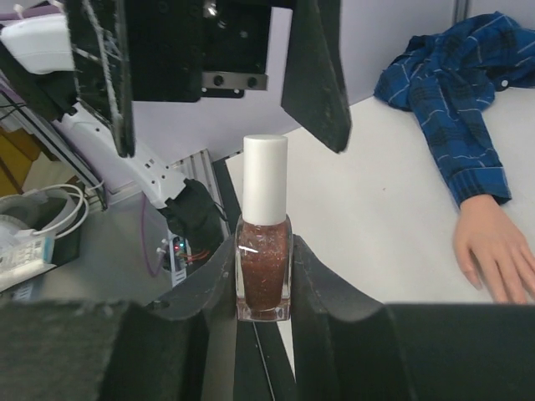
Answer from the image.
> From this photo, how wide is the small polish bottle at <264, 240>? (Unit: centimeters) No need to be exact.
2
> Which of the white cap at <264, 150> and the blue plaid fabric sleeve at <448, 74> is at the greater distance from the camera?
blue plaid fabric sleeve
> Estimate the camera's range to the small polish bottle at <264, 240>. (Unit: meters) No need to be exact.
0.11
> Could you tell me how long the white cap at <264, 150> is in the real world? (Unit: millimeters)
31
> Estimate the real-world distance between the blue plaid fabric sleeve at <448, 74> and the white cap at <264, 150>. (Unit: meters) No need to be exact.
0.74
